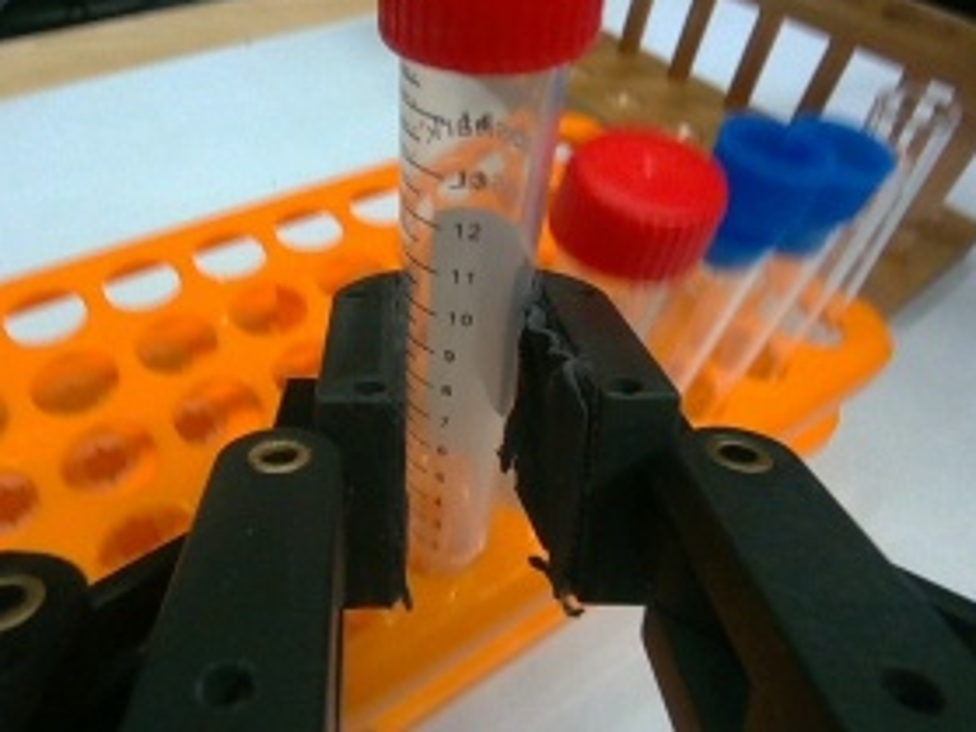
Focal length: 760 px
Q: If the orange rack near <12, 418> had to go to where the blue cap near <774, 162> is, what would the move be in the camera's left/right, up/down and forward/back directions?
A: Right: 5.0 in, up: 1.6 in and back: 1.7 in
Q: is the red cap near <641, 197> down or up from the orange rack near <12, 418> in the frame
A: Up
Q: Would the red cap near <641, 197> be narrow enough for fingers opened to 1.2 in?
A: Yes
Q: Taking the red cap near <641, 197> as the reference, is the orange rack near <12, 418> closer or farther from the camera's point of view?
A: Farther
Q: Which way does the red cap near <641, 197> need to move, left or right, to be horizontally centred in the photo?
A: Left
